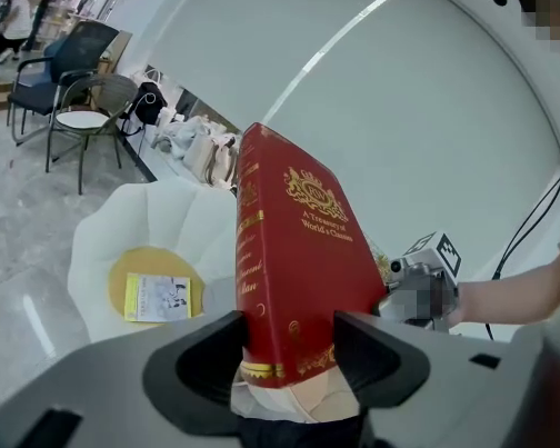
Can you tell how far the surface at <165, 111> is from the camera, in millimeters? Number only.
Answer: 972
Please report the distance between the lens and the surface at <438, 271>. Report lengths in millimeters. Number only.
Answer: 158
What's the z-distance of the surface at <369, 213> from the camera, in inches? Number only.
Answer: 35.2
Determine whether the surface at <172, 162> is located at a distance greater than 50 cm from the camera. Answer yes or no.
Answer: Yes
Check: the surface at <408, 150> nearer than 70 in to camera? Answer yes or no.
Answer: Yes
